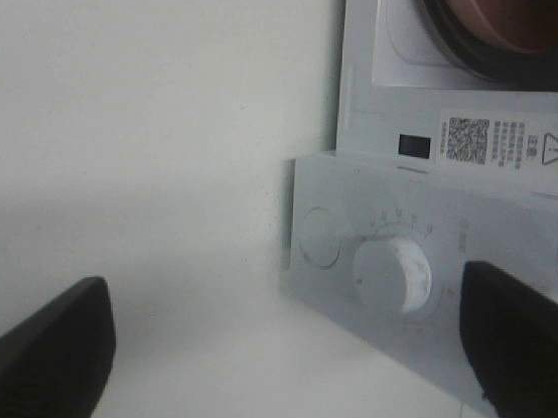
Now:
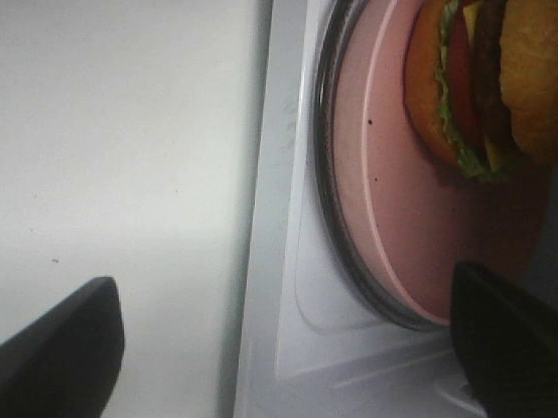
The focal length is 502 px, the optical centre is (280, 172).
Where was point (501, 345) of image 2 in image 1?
on the gripper
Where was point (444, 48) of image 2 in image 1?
out of view
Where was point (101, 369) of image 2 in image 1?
on the gripper
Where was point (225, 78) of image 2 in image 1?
out of view
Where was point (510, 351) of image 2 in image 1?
on the gripper
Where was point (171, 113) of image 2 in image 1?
out of view
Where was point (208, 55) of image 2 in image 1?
out of view
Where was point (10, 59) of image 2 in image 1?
out of view
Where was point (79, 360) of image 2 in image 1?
on the gripper
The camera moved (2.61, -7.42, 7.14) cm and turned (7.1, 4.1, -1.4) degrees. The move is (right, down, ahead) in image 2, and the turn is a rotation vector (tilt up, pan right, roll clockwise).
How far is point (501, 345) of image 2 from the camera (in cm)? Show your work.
In image 1: it moves with the camera, so can't triangulate
Depth ≈ 9.7 cm
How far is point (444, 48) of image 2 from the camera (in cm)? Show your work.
In image 1: out of view, so can't triangulate
Depth ≈ 26.5 cm
